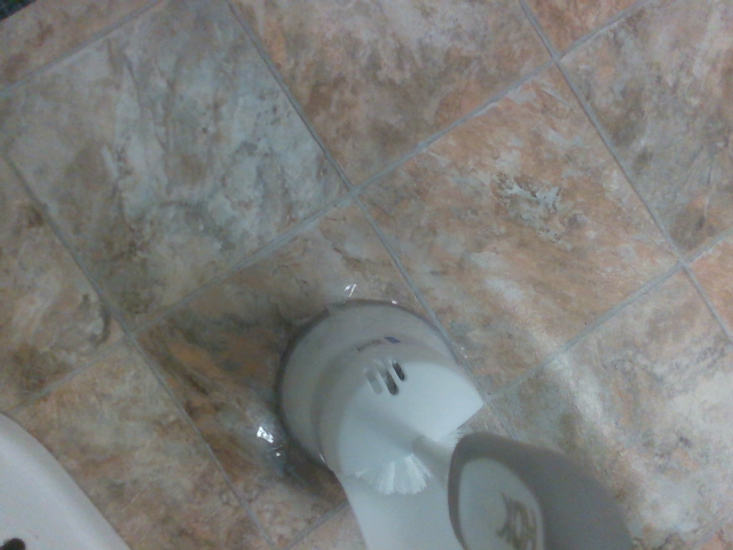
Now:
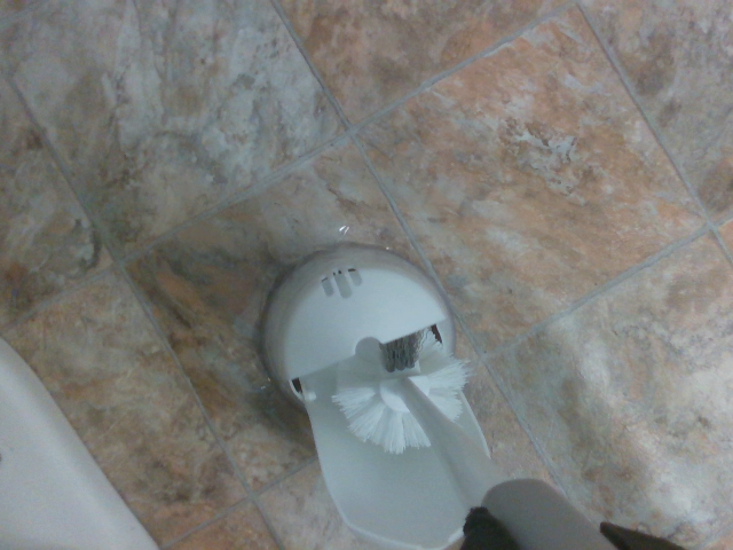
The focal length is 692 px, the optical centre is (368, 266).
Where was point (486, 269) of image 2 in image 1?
[486, 317]
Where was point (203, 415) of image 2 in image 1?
[225, 480]
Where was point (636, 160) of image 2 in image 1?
[614, 207]
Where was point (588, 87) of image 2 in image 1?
[569, 141]
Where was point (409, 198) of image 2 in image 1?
[411, 254]
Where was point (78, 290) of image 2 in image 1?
[92, 366]
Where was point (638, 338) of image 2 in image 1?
[625, 370]
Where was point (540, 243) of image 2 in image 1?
[533, 289]
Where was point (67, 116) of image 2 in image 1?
[67, 190]
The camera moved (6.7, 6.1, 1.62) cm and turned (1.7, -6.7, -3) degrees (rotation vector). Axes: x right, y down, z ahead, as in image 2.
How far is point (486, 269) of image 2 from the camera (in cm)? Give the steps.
Match in image 1: (486, 317)
Lens distortion: small
Without the rotation = (486, 317) rotated by (-1.7, 6.7, 3) degrees = (568, 348)
Shift in x = 568 − 486 = 82 px
Pixels from centre = 568 − 368 = 200 px
Depth = (focal length × move right − pixels from centre × move ahead) ÷ shift = (692 × 6.7 − 200 × 1.62) ÷ 82 = (4636.4 − 324) ÷ 82 = 4312.4 ÷ 82 = 52.6 cm
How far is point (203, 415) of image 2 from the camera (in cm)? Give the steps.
Match in image 1: (225, 480)
Lens distortion: small
Without the rotation = (225, 480) rotated by (-1.7, 6.7, 3) degrees = (295, 493)
Shift in x = 295 − 203 = 92 px
Pixels from centre = 295 − 368 = -73 px
Depth = (focal length × move right − pixels from centre × move ahead) ÷ shift = (692 × 6.7 − (-73) × 1.62) ÷ 92 = (4636.4 − (-118.26)) ÷ 92 = 4754.66 ÷ 92 = 51.7 cm
